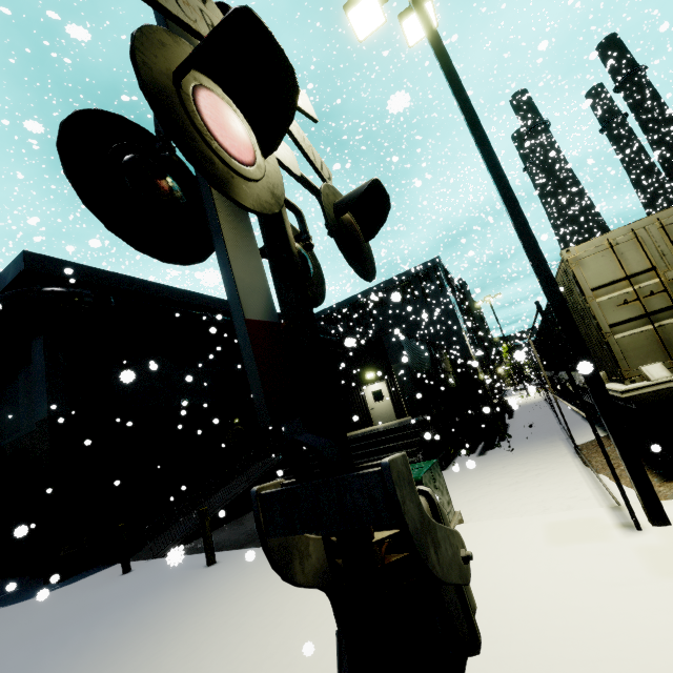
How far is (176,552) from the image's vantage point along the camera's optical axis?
123 inches

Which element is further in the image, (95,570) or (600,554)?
(95,570)

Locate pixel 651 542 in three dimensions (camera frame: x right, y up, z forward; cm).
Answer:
(351, -229, 375)

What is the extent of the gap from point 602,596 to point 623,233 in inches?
229

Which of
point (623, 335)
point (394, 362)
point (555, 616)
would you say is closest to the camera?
point (555, 616)

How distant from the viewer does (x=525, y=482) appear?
24.6 ft

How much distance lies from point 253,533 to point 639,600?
866 centimetres

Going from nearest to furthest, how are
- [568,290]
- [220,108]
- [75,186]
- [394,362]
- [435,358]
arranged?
[75,186]
[220,108]
[568,290]
[394,362]
[435,358]

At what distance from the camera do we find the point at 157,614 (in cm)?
560

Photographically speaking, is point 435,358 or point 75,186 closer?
point 75,186

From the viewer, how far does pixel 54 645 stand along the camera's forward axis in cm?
554

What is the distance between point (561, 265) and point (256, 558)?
887 cm

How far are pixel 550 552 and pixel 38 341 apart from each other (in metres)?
15.4

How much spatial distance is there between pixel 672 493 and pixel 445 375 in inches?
1002

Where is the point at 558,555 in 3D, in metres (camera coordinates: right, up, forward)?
(2.63, -2.59, 3.97)

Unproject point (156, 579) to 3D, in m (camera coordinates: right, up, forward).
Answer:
(-4.02, -5.42, 7.50)

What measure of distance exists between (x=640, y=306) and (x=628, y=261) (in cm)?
83

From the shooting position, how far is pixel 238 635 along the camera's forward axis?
4234 mm

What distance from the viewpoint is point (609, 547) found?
386 centimetres

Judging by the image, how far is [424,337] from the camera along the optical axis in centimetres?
3591

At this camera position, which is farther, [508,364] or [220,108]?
[508,364]

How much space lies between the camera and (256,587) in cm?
555

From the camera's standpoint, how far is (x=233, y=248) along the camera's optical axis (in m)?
1.54
